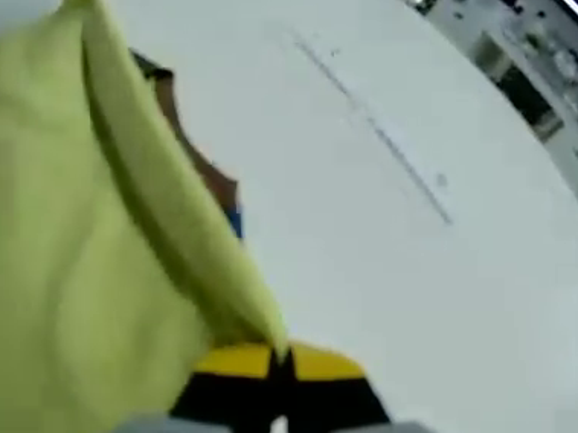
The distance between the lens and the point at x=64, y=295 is 128mm.
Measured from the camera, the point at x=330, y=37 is 398mm away.
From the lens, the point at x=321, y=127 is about 283mm away.
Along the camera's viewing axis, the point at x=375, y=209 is 257mm out.
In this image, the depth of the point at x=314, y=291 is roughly 199mm.
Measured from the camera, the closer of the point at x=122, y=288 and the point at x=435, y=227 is the point at x=122, y=288.
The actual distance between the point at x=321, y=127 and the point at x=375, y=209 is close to 90mm.
